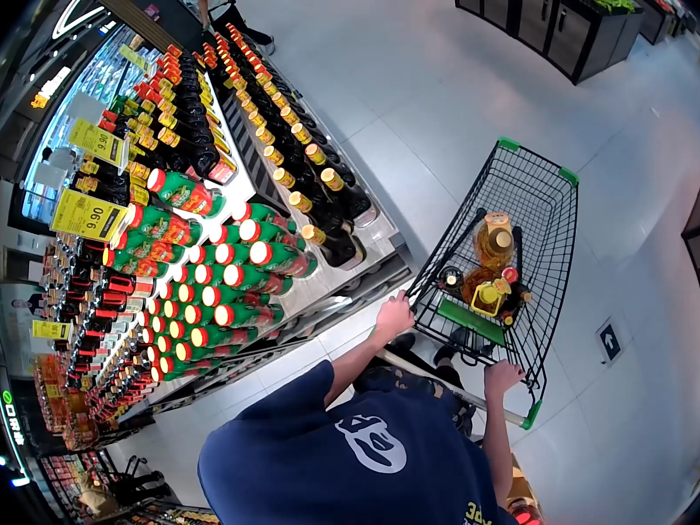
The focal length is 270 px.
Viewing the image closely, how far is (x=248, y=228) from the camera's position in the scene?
0.630m

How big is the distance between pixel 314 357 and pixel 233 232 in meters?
1.109

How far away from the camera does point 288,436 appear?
19.8 centimetres

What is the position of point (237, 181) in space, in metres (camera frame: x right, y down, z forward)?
(-0.319, -0.228, 0.694)

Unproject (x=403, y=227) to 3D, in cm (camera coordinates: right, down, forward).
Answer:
(35.2, -23.3, 174.6)

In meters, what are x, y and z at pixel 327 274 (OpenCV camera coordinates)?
(-0.067, 0.034, 0.808)

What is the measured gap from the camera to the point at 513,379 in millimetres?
539

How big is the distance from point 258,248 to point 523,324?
0.951 metres

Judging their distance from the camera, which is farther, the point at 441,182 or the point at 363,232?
the point at 441,182

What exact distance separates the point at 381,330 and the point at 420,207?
3.915 feet

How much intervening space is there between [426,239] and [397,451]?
149.3 centimetres

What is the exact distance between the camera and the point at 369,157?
1.777m

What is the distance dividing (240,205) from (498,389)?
0.798 meters

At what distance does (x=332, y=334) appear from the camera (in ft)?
5.429

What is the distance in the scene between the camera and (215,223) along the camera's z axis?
0.686 meters

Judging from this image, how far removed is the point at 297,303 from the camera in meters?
0.829

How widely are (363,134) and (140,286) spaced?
5.581 feet

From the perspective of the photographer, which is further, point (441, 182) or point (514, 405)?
point (441, 182)

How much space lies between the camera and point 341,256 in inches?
25.22

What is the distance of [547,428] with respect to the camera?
1.219 m
